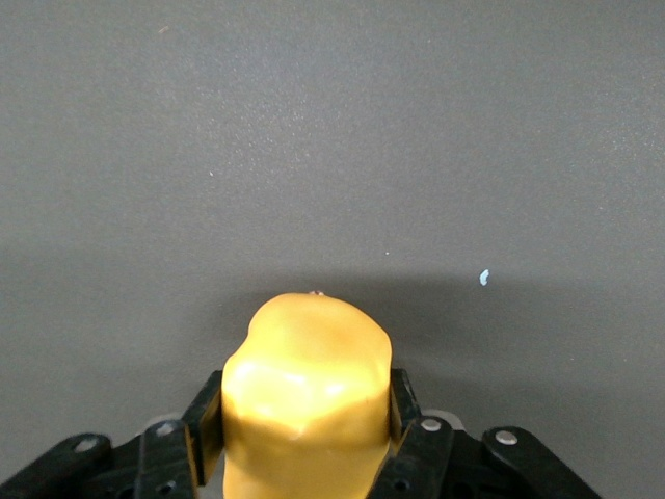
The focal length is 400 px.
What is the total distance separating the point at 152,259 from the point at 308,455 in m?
0.11

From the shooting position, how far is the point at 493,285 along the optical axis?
0.582 ft

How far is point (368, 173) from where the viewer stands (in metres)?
0.17

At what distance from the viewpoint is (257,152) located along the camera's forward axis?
0.563 feet

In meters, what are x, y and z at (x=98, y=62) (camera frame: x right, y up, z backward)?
(-0.100, 0.080, -0.168)

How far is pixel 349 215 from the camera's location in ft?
0.57

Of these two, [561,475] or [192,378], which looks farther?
[192,378]

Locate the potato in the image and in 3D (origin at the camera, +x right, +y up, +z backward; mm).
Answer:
[308, 379], at (-9, -40, -127)

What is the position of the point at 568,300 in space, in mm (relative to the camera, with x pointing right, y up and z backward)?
(104, -21, -178)

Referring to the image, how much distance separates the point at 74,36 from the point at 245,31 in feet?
0.24

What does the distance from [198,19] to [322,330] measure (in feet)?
0.45

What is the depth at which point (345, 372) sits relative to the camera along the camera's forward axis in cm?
13.0

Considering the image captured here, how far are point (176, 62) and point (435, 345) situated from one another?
0.543 ft

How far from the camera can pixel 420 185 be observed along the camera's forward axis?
0.17 metres

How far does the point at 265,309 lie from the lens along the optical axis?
0.504 feet

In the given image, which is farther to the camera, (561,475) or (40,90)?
(40,90)

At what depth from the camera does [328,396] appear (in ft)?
0.41

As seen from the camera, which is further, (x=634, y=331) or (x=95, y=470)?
(x=634, y=331)
